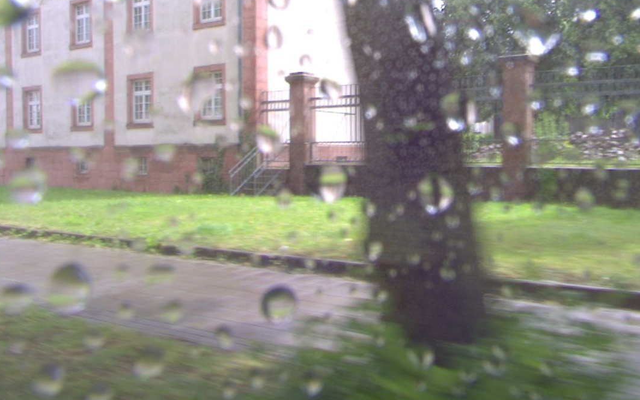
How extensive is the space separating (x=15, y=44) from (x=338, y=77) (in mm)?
15838

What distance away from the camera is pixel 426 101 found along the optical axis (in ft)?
7.83

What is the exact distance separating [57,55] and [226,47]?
33.5 ft

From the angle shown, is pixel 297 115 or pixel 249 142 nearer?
pixel 297 115

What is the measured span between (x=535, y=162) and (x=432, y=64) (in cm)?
1317

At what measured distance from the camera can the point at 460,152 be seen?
2.42m

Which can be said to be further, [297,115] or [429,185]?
[297,115]

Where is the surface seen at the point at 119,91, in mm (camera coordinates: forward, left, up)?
(23991, 7908, 4166)

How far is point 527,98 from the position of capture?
564 inches

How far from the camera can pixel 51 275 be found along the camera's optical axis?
7.47 meters

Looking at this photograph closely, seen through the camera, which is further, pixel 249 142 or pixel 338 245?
pixel 249 142

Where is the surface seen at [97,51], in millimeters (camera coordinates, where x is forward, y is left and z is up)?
(24720, 9063, 5859)

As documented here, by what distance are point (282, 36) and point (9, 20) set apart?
1569 cm

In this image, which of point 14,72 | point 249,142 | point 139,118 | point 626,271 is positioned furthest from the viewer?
point 14,72

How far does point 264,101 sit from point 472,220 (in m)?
17.9

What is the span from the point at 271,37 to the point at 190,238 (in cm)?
1248

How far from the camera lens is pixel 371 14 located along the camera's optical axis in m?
2.43

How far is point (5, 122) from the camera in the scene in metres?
29.2

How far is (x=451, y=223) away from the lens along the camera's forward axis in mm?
2365

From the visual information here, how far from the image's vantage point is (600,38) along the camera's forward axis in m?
27.0

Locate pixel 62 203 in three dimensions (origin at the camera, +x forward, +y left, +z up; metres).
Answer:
(15.28, 6.33, -0.06)

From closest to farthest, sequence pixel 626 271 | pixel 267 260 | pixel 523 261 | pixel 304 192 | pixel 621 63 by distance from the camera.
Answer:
pixel 626 271
pixel 523 261
pixel 267 260
pixel 304 192
pixel 621 63

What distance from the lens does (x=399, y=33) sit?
238 centimetres
